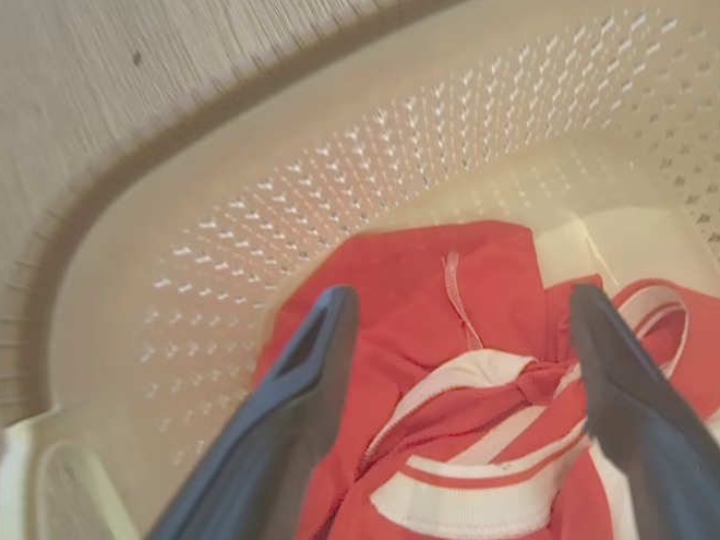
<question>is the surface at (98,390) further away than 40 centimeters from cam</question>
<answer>no</answer>
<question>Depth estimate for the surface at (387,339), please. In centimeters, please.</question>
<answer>Maybe 29.4 centimeters.</answer>
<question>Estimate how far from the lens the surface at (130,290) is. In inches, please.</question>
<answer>7.7 inches.</answer>
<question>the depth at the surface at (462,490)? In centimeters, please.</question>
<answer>The surface at (462,490) sits about 21.3 centimeters away.</answer>
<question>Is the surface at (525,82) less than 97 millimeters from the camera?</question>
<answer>no</answer>
